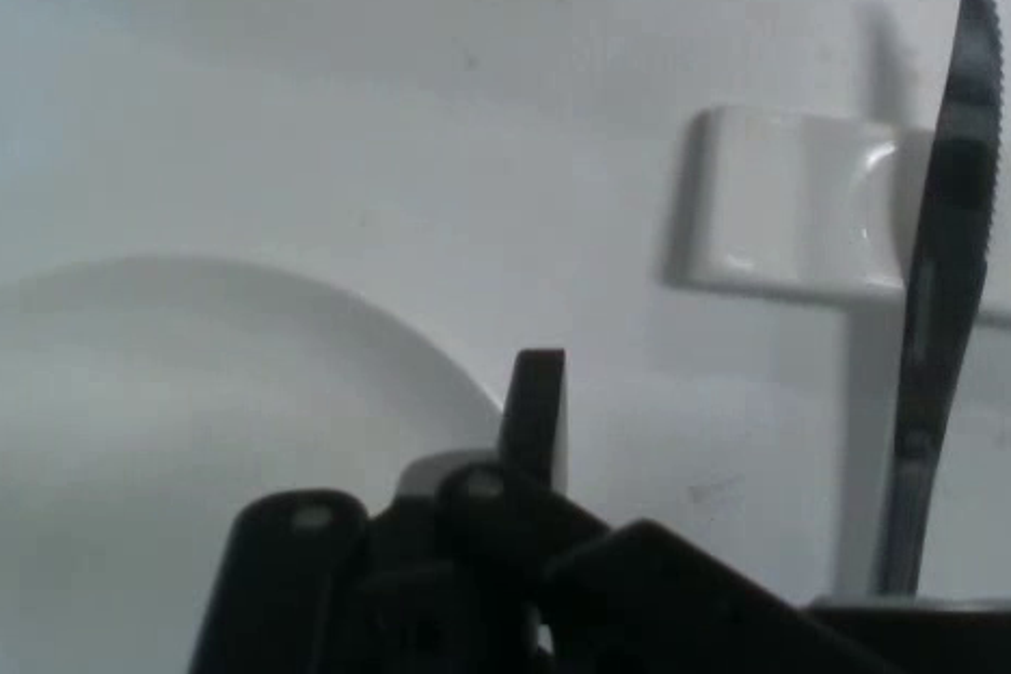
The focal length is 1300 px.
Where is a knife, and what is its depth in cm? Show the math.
Pixel: (945, 281)
Edges: (910, 266), (984, 279)
Size in the image = √((984 - 910)² + (279 - 266)²) = 75 px
Real size ≈ 1.8 cm
Depth = focal length × real size / size in the image = 1300 × 1.8 / 75 = 31.2 cm
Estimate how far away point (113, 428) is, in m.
0.298
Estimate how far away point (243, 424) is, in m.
0.301
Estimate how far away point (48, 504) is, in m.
0.295
